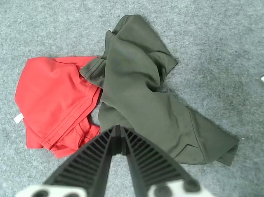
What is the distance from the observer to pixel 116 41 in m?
0.297

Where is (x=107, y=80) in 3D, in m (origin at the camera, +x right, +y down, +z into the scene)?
(-0.034, -0.027, 0.273)

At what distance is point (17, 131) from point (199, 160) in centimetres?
33.5

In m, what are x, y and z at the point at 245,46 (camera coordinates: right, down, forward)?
(0.180, -0.083, 0.295)

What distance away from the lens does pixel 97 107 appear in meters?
0.333

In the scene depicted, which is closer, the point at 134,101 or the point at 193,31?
the point at 134,101

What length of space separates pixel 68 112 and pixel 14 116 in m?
0.133

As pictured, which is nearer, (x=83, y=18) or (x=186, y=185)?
(x=186, y=185)

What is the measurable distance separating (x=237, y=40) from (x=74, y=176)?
0.319 metres

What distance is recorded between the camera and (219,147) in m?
0.272

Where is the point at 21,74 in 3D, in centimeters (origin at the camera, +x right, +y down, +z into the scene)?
(-20.7, -4.7, 35.4)

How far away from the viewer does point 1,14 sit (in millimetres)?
419

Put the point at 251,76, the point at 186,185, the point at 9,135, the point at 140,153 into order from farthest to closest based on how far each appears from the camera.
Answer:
the point at 9,135 > the point at 251,76 > the point at 140,153 > the point at 186,185

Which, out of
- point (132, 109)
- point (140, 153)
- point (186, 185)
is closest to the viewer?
point (186, 185)

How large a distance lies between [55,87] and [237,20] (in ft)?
1.064

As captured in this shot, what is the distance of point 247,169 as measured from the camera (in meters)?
0.268

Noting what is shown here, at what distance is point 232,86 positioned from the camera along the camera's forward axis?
0.290 meters

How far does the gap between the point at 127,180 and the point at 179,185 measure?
248 mm

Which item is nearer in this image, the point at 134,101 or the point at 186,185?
the point at 186,185

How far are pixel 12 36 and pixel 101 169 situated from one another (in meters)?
0.429

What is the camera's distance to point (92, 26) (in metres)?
0.362

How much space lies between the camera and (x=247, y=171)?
0.268 meters

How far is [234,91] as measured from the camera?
28.9 centimetres
